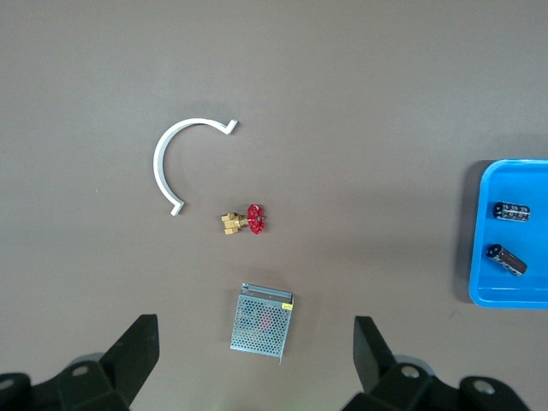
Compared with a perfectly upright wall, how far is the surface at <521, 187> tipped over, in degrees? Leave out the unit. 90
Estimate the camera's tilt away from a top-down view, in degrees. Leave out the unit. 10
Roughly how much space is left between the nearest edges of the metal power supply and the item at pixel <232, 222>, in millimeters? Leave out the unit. 102
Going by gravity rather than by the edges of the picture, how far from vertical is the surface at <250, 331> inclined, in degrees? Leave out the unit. 85
